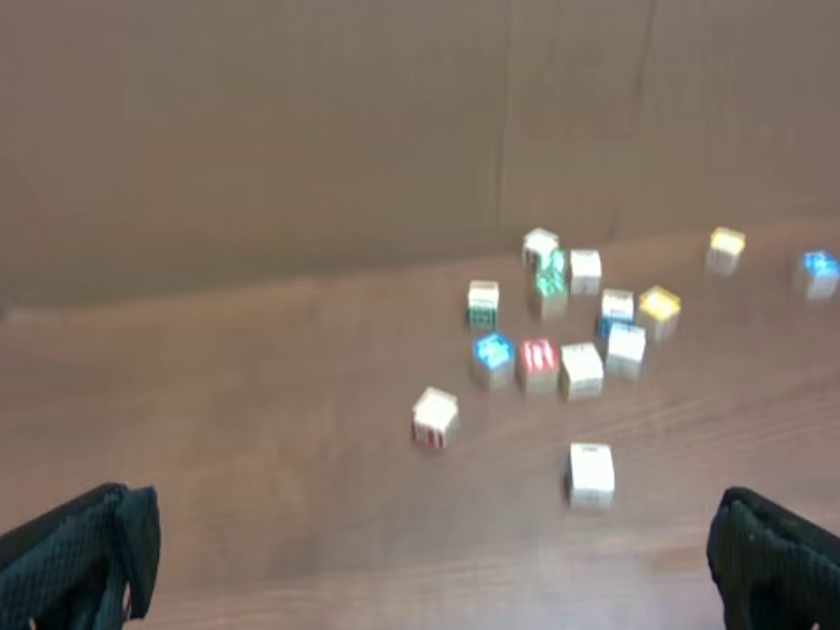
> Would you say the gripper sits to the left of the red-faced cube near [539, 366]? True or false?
True
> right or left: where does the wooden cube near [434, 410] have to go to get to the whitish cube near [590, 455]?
Right
